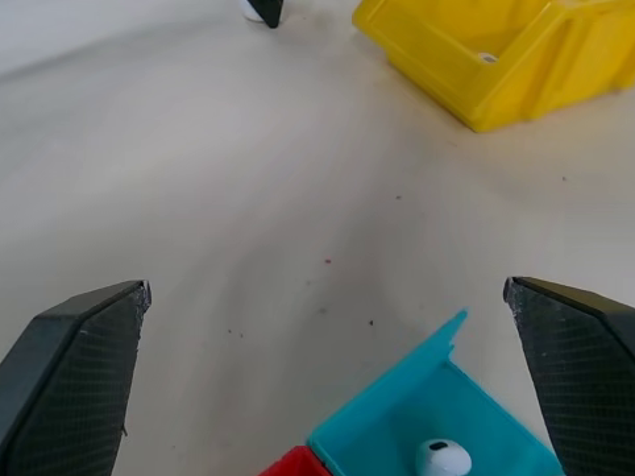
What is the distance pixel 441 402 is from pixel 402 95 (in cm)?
21.4

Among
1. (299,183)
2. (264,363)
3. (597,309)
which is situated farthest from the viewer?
(299,183)

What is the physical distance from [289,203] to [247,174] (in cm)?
3.0

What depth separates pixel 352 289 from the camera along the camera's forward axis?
0.760 feet

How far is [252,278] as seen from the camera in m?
0.230

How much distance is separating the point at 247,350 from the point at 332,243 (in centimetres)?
6.9

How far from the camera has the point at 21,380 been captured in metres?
0.062

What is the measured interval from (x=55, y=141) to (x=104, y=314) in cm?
24.1

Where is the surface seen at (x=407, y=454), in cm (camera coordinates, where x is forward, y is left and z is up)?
(17.2, -3.0, -7.2)

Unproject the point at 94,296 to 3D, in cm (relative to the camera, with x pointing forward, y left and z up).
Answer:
(8.7, 3.8, -1.0)

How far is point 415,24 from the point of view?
31.4 cm

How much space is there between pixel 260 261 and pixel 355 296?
0.046 metres

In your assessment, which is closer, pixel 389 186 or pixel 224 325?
pixel 224 325

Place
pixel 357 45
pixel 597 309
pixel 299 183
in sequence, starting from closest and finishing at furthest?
pixel 597 309
pixel 299 183
pixel 357 45

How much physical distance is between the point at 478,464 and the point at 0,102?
1.039ft

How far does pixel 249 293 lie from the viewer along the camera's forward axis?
22.5 centimetres

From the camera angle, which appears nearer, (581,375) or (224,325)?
(581,375)

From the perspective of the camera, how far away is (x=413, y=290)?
234mm

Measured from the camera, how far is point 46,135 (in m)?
0.287

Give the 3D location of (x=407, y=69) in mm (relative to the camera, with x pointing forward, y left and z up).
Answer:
(330, -56, 105)

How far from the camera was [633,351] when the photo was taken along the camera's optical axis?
6.8 centimetres

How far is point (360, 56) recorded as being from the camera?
0.368 meters
